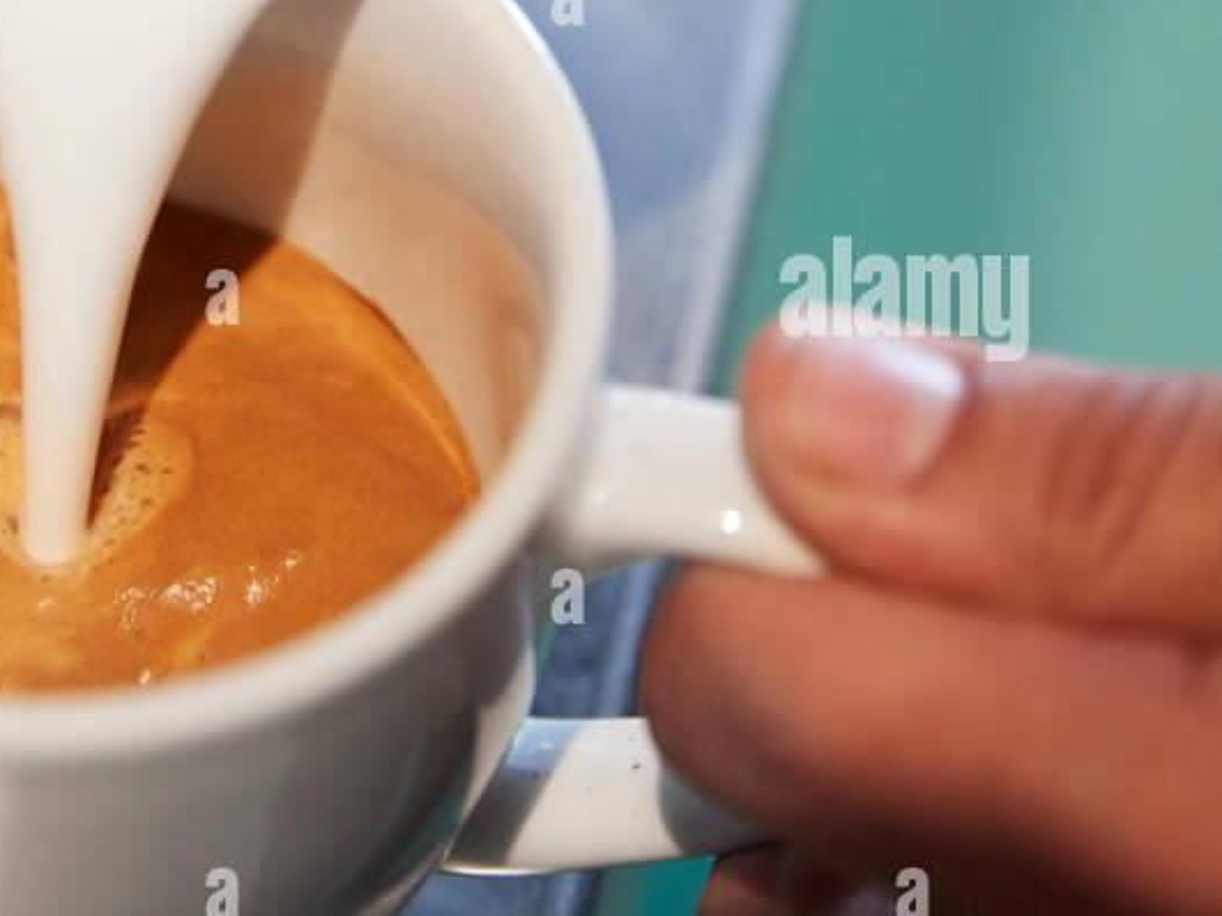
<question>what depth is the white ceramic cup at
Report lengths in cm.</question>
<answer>30.6 centimeters</answer>
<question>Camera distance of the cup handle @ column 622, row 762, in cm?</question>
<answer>35.6 centimeters</answer>
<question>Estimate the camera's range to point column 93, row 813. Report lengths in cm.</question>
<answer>30.7 centimeters</answer>
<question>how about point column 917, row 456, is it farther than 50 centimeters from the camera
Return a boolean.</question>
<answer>false</answer>
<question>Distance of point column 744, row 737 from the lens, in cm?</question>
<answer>33.8 centimeters</answer>
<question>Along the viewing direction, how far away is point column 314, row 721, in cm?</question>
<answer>31.0 centimeters</answer>
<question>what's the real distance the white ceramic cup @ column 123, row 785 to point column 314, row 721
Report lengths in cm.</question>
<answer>1.5 centimeters</answer>
